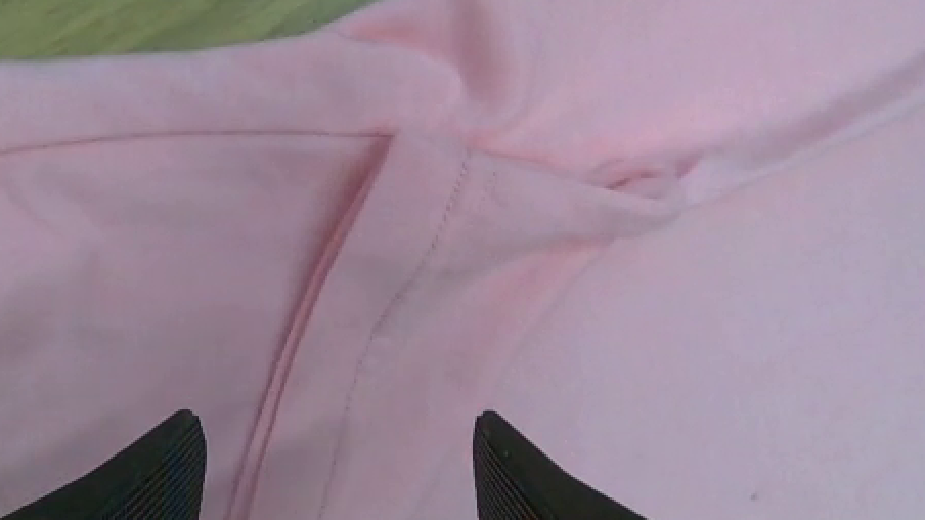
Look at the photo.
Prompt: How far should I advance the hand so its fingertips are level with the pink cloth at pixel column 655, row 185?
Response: 8.6 centimetres

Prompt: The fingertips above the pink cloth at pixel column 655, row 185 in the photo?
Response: No

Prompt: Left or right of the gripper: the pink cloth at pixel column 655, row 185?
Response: Right

